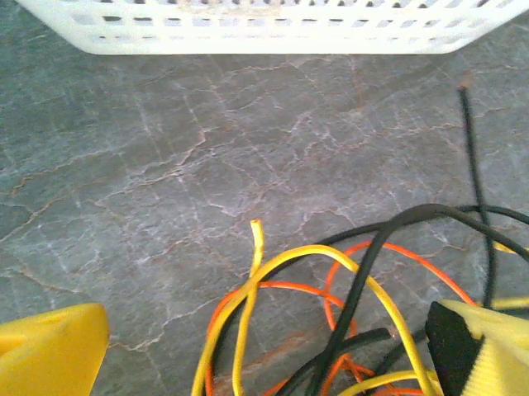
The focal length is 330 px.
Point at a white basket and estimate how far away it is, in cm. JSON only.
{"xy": [100, 26], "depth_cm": 12.1}
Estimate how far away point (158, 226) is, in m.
0.134
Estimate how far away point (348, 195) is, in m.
0.146
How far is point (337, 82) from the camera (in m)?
0.163
